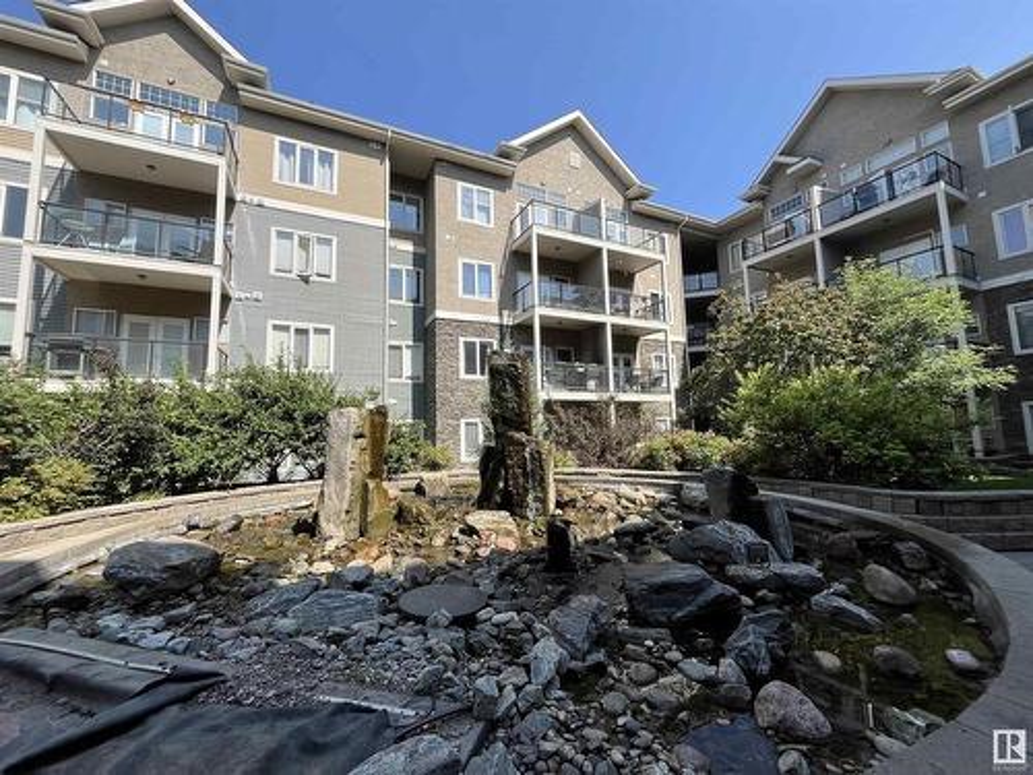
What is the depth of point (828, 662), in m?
3.480
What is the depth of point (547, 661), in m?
3.305
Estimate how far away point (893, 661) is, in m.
3.348
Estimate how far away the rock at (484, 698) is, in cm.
277.6
